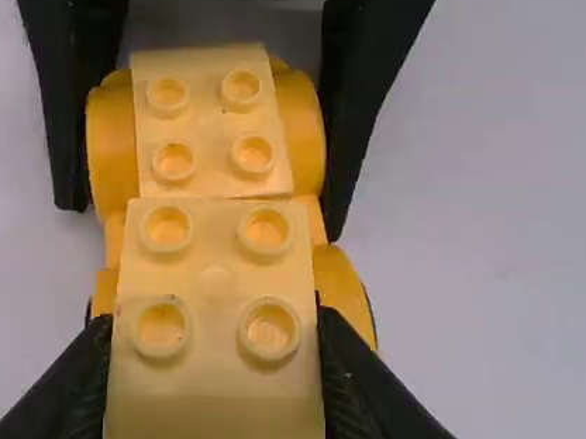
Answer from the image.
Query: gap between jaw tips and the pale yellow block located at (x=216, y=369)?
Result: About 14 mm.
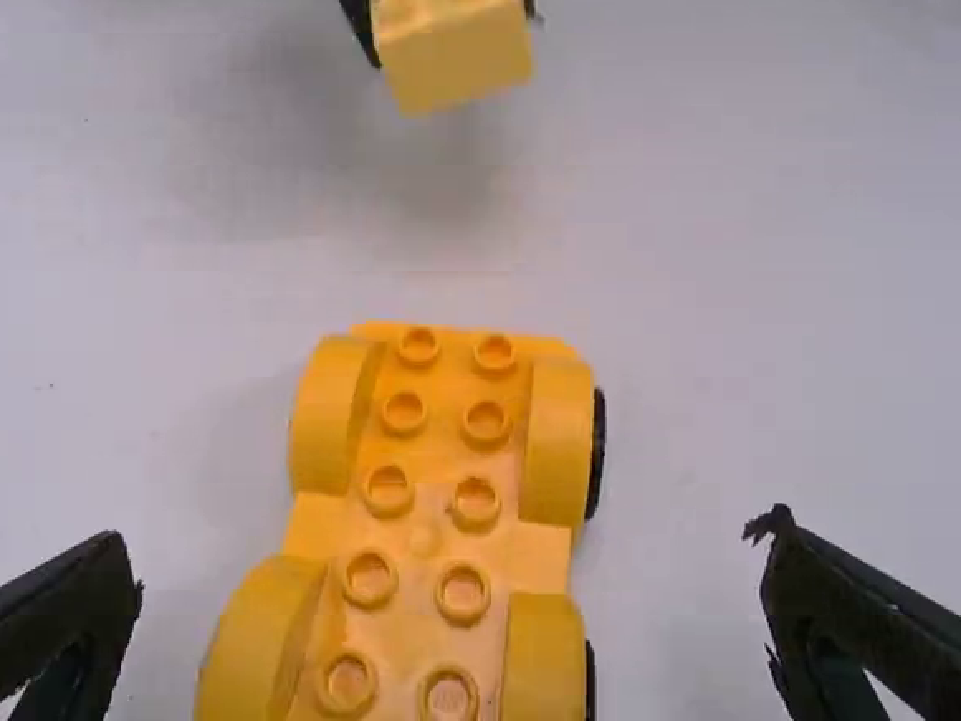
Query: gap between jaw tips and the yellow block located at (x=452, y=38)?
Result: About 106 mm.
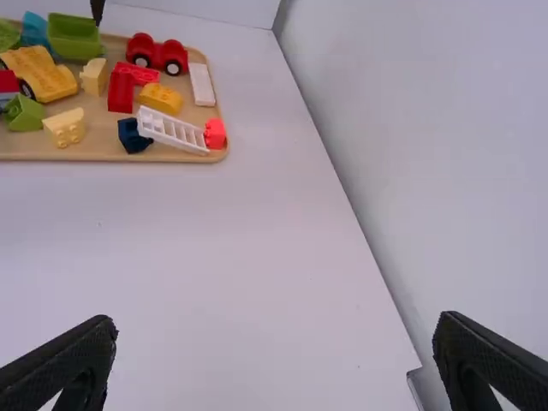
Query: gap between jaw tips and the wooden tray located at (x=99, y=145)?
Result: About 421 mm.
